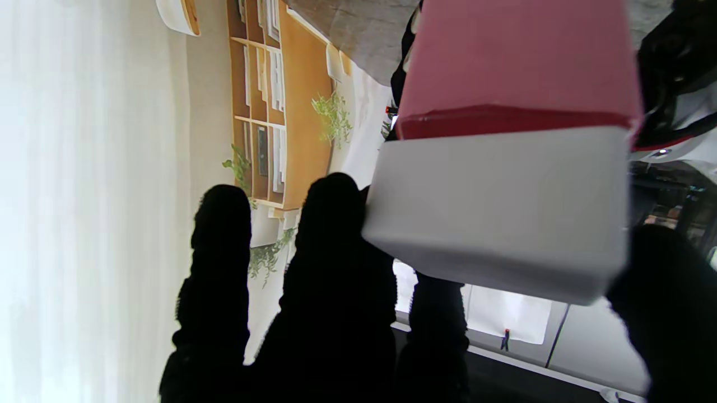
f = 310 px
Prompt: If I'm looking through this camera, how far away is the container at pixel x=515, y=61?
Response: 7.5 centimeters

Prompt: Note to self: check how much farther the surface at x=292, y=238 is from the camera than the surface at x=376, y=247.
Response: 48.1 centimeters

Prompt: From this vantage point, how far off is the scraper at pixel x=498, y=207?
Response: 6.5 centimeters

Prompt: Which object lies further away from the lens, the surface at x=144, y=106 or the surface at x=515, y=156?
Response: the surface at x=144, y=106

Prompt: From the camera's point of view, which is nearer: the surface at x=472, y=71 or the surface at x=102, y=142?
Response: the surface at x=472, y=71

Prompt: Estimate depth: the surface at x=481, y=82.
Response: 7.7 centimeters

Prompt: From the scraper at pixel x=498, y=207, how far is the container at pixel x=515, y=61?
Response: 3.9 centimeters

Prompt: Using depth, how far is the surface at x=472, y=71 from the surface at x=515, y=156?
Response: 2.7 centimeters

